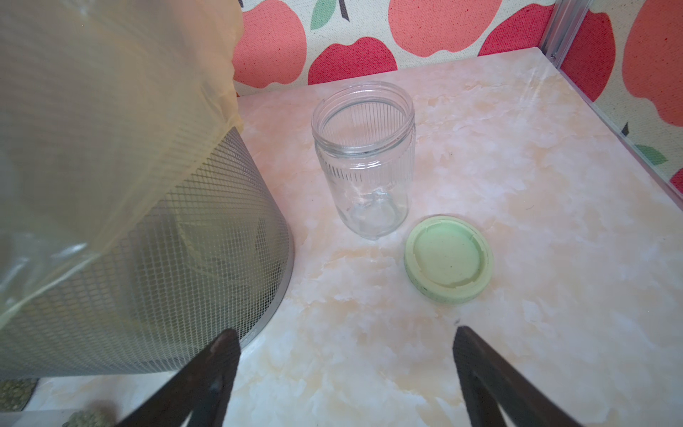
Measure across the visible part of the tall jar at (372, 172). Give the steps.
Real size ≈ 13.9 cm
Opposite edges: (355, 84), (385, 234)
Size in pixels = sqrt((385 - 355)^2 + (234 - 84)^2) = 153 px
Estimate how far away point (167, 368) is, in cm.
18.4
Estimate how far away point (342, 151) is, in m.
0.17
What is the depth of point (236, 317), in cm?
20.1
